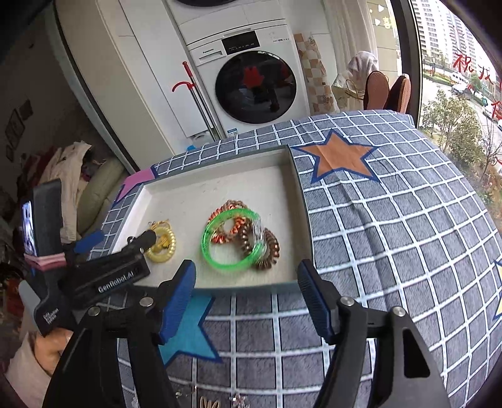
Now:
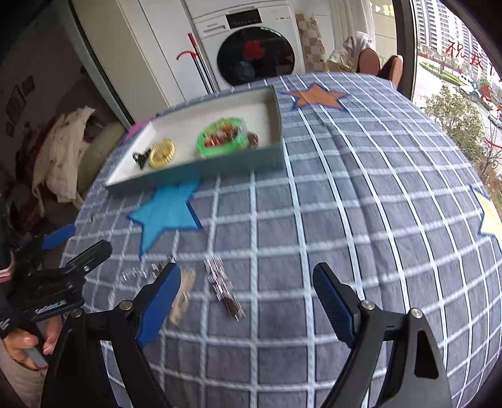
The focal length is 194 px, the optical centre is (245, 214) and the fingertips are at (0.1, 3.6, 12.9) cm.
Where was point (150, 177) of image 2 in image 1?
[151, 290]
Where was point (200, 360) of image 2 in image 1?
out of view
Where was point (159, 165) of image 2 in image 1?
[160, 259]
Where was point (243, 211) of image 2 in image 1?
[265, 346]
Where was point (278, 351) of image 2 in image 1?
out of view
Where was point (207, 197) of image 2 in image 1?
[222, 323]
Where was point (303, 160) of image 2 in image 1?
[335, 271]
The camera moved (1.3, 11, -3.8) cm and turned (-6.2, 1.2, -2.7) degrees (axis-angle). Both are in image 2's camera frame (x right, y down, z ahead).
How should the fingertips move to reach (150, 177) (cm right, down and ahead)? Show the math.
Match in image 1: (151, 290)
Lens distortion: too large to triangulate
Depth by eye: about 23.8 cm
Right of the camera: about -13.0 cm
Down from the camera: about -5.0 cm
Offset = (right, down, depth) - fingertips = (-13.0, -5.0, 23.8) - (0.1, 3.6, 12.9) = (-13.1, -8.6, 10.9) cm
Would the fingertips close on that exact spot? no
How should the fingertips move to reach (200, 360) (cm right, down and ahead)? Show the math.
Match in image 1: out of view, so can't triangulate
Depth by eye: about 12.4 cm
Right of the camera: about -3.8 cm
Down from the camera: about 12.2 cm
Offset = (right, down, depth) - fingertips = (-3.8, 12.2, 12.4) - (0.1, 3.6, 12.9) = (-3.9, 8.6, -0.5) cm
Would the fingertips close on that exact spot? no
